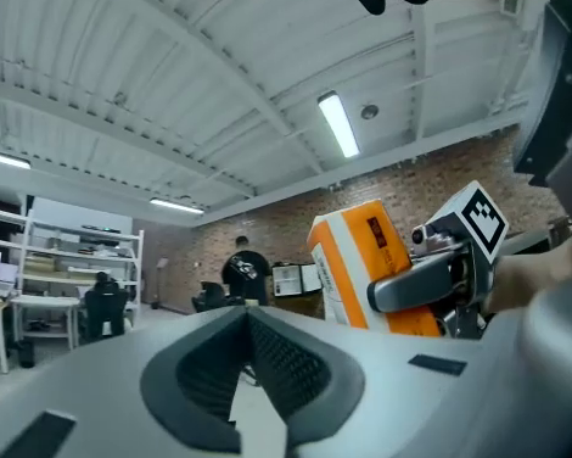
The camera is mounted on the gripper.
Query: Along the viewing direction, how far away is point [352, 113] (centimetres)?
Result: I'd estimate 352.5cm.
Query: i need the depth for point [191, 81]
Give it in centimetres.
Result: 209.8cm from the camera.
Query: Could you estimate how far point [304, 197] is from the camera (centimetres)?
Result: Depth: 570.0cm.
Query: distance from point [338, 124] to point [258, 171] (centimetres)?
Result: About 312.7cm.
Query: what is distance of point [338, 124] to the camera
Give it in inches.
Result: Looks like 109.9in.
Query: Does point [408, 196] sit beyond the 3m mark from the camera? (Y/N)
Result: Y
